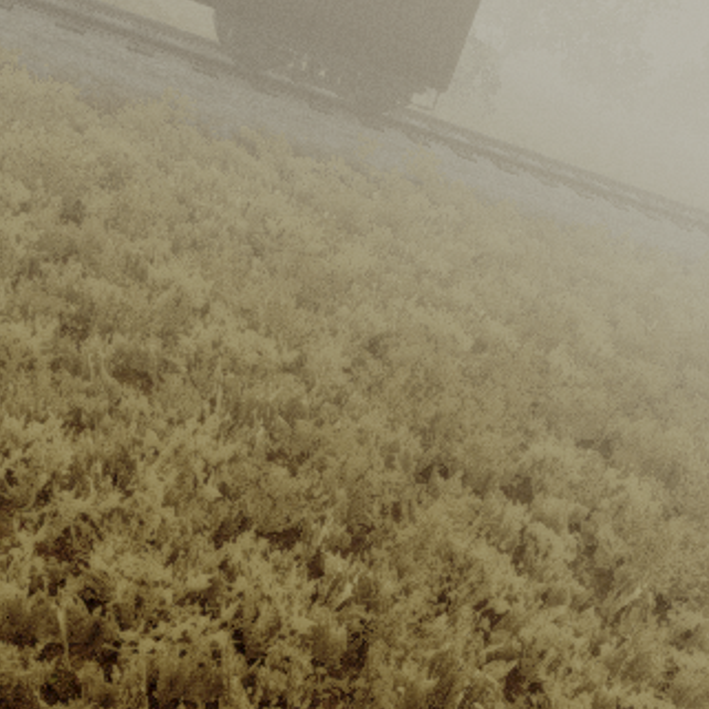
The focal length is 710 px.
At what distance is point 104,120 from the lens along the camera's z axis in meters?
10.3

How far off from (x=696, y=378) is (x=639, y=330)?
3.59ft

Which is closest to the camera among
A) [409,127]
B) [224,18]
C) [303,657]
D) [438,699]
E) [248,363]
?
[303,657]

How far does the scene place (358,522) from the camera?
5196 mm

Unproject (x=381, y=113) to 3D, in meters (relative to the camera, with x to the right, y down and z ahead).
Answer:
(0.60, -4.65, 13.92)

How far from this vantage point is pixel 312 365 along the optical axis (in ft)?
20.8

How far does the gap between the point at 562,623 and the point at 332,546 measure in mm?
1685

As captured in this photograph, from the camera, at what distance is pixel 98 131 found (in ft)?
29.1

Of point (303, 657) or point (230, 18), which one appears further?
point (230, 18)

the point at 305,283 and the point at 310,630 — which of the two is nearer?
the point at 310,630

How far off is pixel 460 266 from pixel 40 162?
5.08 metres

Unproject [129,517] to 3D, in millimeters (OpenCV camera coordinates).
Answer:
(-1260, 944, 4191)

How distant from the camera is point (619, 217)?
50.5 feet

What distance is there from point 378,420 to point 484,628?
186cm

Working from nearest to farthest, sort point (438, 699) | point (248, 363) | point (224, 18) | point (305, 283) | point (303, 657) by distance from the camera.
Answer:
point (303, 657), point (438, 699), point (248, 363), point (305, 283), point (224, 18)

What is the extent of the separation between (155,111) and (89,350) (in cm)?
554

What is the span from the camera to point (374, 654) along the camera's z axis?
3911 mm

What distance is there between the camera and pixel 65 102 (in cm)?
975

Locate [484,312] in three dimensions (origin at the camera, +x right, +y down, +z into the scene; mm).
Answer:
(1646, -508, 8600)

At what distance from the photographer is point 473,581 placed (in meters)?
4.66

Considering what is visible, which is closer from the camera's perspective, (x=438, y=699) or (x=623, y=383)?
(x=438, y=699)

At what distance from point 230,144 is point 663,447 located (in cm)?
701

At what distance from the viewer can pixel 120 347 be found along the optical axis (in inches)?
236
